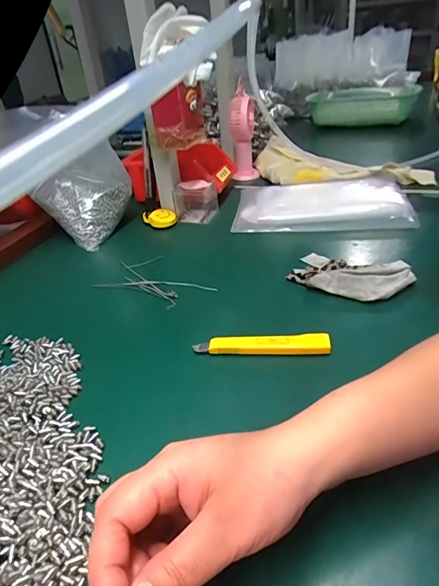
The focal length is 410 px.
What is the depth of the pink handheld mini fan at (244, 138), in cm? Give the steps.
Edge pixels: (240, 82), (246, 181)
Actual size ~ 19.6 cm
Apparent size = sqrt((246 - 240)**2 + (181 - 82)**2) = 99 px
Depth = focal length * actual size / apparent size = 410 * 19.6 / 99 = 81.2 cm
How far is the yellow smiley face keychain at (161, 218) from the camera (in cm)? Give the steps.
Edge pixels: (144, 223), (176, 215)
Actual size ~ 5.4 cm
Apparent size = sqrt((176 - 144)**2 + (223 - 215)**2) = 33 px
Depth = focal length * actual size / apparent size = 410 * 5.4 / 33 = 67.1 cm
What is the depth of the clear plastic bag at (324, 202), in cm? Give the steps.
Edge pixels: (233, 218), (415, 211)
Actual size ~ 29.2 cm
Apparent size = sqrt((415 - 233)**2 + (218 - 211)**2) = 182 px
Depth = focal length * actual size / apparent size = 410 * 29.2 / 182 = 65.8 cm
